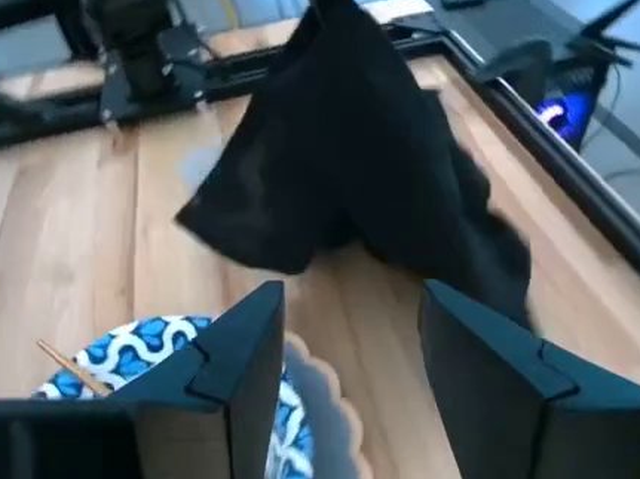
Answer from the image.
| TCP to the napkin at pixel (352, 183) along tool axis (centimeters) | 16 |
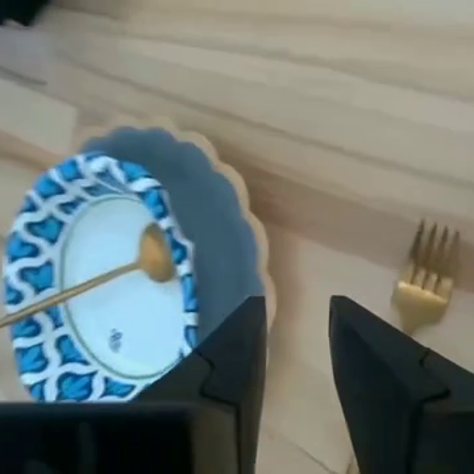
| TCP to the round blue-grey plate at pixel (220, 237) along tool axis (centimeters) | 14 |
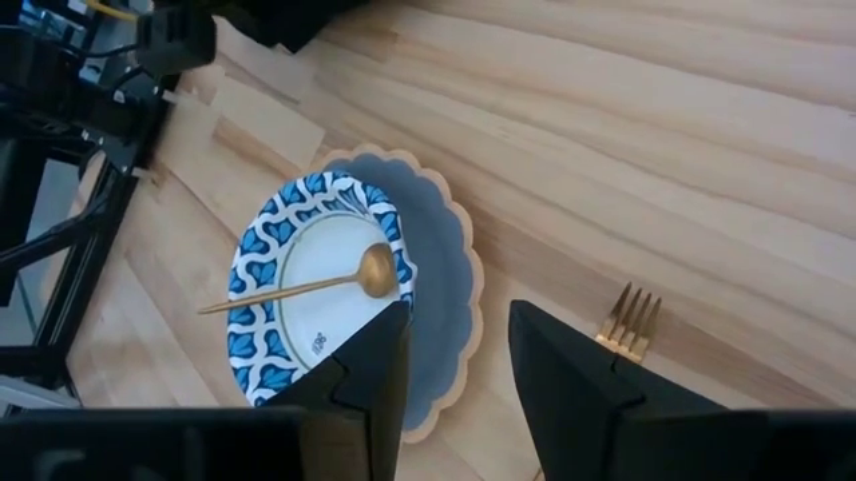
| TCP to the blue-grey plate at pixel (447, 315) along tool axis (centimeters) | 15 |
